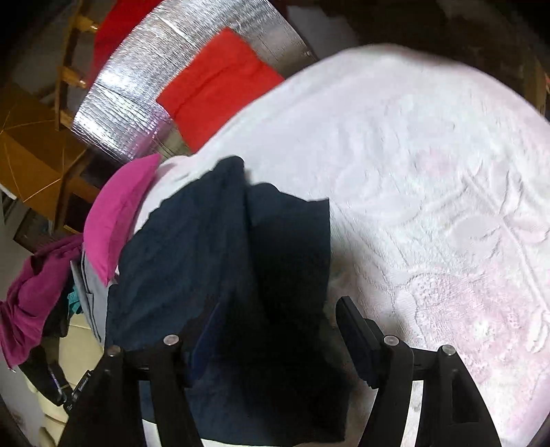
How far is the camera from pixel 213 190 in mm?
228

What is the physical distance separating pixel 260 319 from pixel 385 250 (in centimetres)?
10.6

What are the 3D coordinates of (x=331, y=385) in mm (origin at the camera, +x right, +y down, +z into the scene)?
(35, 94, 112)

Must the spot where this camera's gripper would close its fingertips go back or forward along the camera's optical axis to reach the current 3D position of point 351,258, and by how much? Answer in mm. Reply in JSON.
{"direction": "forward", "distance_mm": 33}

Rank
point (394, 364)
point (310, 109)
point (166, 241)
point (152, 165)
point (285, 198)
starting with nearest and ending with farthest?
point (394, 364)
point (285, 198)
point (166, 241)
point (310, 109)
point (152, 165)

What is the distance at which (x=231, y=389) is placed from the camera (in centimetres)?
11.2

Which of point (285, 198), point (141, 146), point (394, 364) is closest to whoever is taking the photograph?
point (394, 364)

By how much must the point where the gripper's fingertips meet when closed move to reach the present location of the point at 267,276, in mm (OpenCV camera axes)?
(-9, -10, 29)

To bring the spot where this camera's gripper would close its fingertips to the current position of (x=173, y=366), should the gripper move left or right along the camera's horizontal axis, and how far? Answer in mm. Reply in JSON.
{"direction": "left", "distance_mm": 38}

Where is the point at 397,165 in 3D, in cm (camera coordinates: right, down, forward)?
(11.3, -7.3, 16.9)

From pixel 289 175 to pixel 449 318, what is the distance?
0.223 meters

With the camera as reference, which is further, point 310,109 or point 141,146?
point 141,146

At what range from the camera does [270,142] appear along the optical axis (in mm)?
317

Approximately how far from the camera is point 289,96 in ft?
1.221

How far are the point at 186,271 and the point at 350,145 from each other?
222mm

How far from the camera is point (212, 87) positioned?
526 mm

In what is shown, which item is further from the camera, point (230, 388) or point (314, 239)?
point (314, 239)

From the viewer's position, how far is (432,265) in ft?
0.396

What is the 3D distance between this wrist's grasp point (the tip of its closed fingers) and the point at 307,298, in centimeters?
2.8

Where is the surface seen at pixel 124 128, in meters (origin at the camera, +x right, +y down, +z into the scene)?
(-0.688, -0.505, 0.655)

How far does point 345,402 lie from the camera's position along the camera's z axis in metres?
0.105

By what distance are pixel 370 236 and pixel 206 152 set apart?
483 millimetres

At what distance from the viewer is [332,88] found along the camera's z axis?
0.290 m

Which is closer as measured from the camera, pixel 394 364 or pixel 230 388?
pixel 394 364

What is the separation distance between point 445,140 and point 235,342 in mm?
258

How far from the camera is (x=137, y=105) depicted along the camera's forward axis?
1.962ft

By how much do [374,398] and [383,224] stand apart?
132 millimetres
